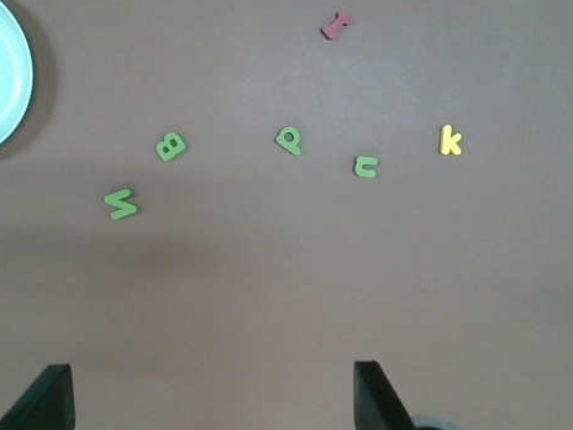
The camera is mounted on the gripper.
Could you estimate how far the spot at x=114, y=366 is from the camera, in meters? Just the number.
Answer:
0.584
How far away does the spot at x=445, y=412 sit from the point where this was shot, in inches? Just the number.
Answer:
24.8
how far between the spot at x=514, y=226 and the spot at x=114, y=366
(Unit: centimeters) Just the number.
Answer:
51.5
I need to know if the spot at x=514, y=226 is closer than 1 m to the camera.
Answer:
Yes.
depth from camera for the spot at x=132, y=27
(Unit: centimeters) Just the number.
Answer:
51.4
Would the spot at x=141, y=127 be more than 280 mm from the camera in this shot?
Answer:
Yes.
